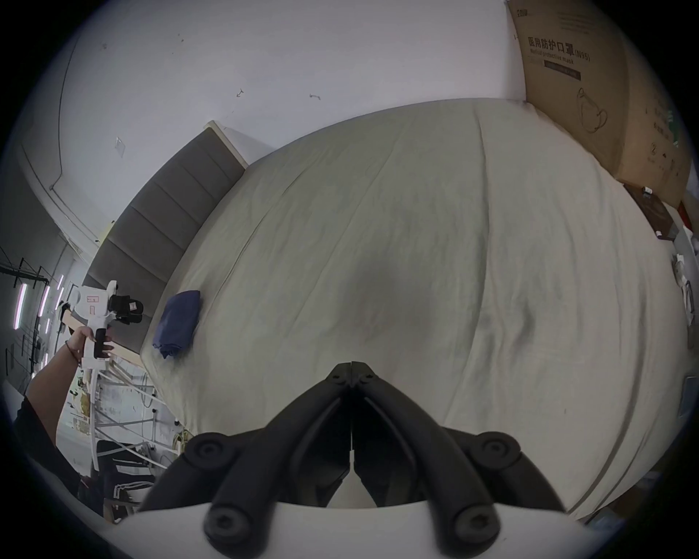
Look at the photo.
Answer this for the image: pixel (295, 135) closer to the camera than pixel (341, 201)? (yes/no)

no

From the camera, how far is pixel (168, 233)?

Roughly 65.8 centimeters from the viewpoint.

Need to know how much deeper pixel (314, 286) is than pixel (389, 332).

7.9 centimeters.

